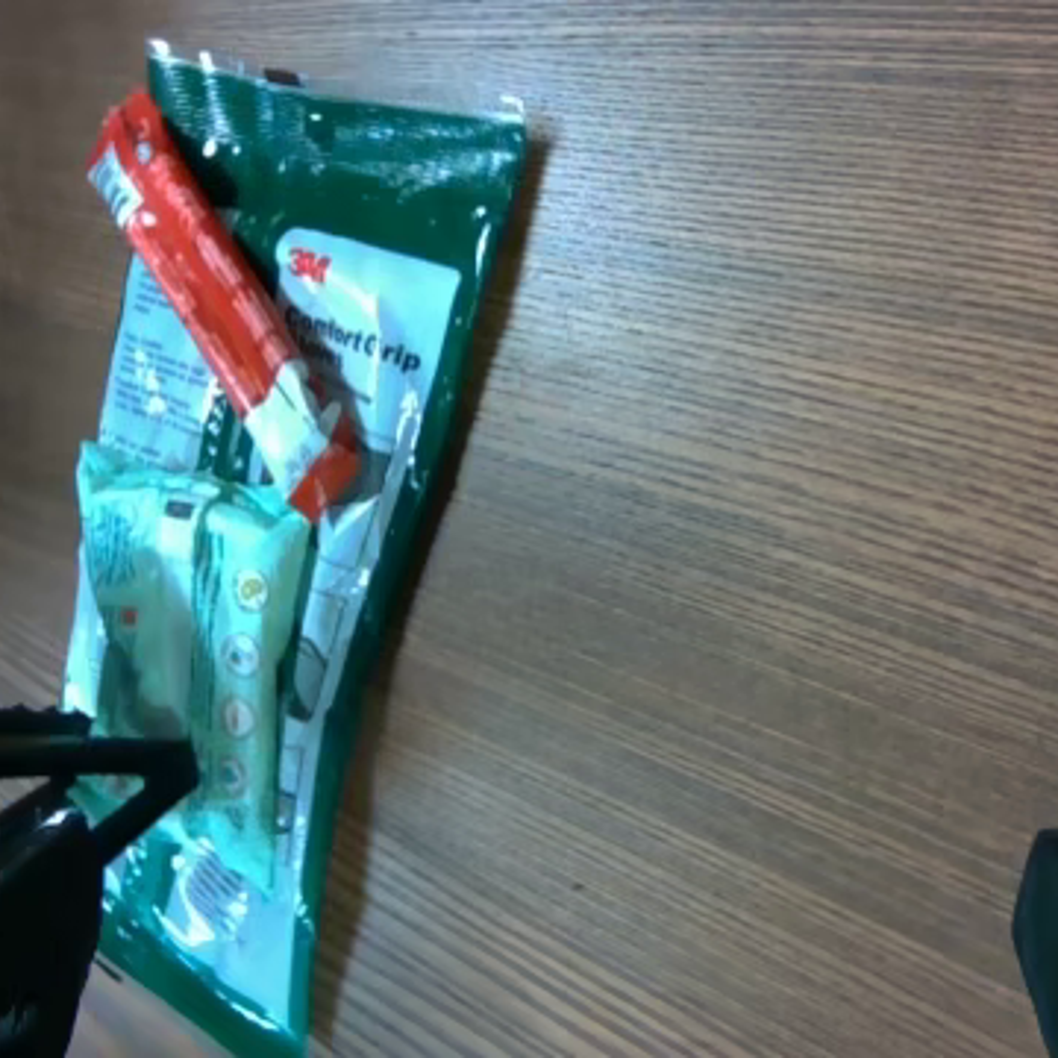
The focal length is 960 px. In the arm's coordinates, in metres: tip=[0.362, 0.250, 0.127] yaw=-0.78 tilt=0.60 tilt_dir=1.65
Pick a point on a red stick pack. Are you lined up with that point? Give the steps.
Red stick pack: at (171, 224)
Spot straight below the gripper: (838, 654)
Error right in the picture ≈ -0.189 m
Error up in the picture ≈ 0.113 m
Picture right, in the arm's axes = (cos(yaw), sin(yaw)) = (cos(-0.78), sin(-0.78)) = (0.711, -0.703)
Picture up, in the arm's axes = (-sin(yaw), cos(yaw)) = (0.703, 0.711)
Move = error right × picture right + error up × picture up = -0.189 × (0.711, -0.703) + 0.113 × (0.703, 0.711) = (-0.055, 0.213) m
Target = tip + move = (0.362, 0.250) + (-0.055, 0.213) = (0.307, 0.463) m
Length of the move = √((-0.055)² + 0.213²) = 0.220 m
Lined up (within 0.02 m)? 0.220 ≥ 0.02, so no
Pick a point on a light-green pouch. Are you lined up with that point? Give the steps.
Light-green pouch: at (192, 539)
Spot straight below the gripper: (838, 654)
Error right in the picture ≈ -0.169 m
Error up in the picture ≈ 0.021 m
Picture right, in the arm's axes = (cos(yaw), sin(yaw)) = (cos(-0.78), sin(-0.78)) = (0.711, -0.703)
Picture up, in the arm's axes = (-sin(yaw), cos(yaw)) = (0.703, 0.711)
Move = error right × picture right + error up × picture up = -0.169 × (0.711, -0.703) + 0.021 × (0.703, 0.711) = (-0.105, 0.134) m
Target = tip + move = (0.362, 0.250) + (-0.105, 0.134) = (0.257, 0.384) m
Length of the move = √((-0.105)² + 0.134²) = 0.170 m
Lined up (within 0.02 m)? 0.170 ≥ 0.02, so no
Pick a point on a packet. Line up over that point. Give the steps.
Packet: at (362, 189)
Spot straight below the gripper: (838, 654)
Error right in the picture ≈ -0.129 m
Error up in the picture ≈ 0.119 m
Picture right, in the arm's axes = (cos(yaw), sin(yaw)) = (cos(-0.78), sin(-0.78)) = (0.711, -0.703)
Picture up, in the arm's axes = (-sin(yaw), cos(yaw)) = (0.703, 0.711)
Move = error right × picture right + error up × picture up = -0.129 × (0.711, -0.703) + 0.119 × (0.703, 0.711) = (-0.008, 0.175) m
Target = tip + move = (0.362, 0.250) + (-0.008, 0.175) = (0.354, 0.425) m
Length of the move = √((-0.008)² + 0.175²) = 0.175 m
Lined up already (within 0.02 m)? 0.175 ≥ 0.02, so no
